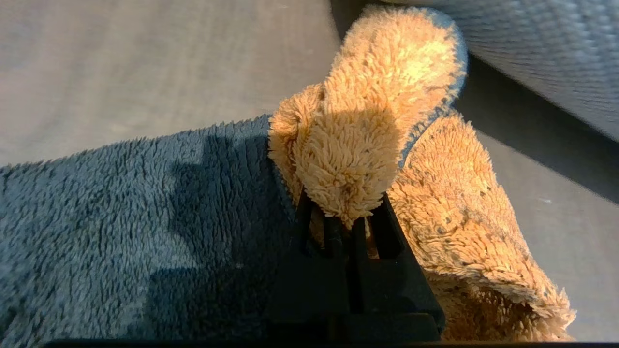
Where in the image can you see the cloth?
(367,144)

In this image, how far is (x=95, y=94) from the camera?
129 millimetres
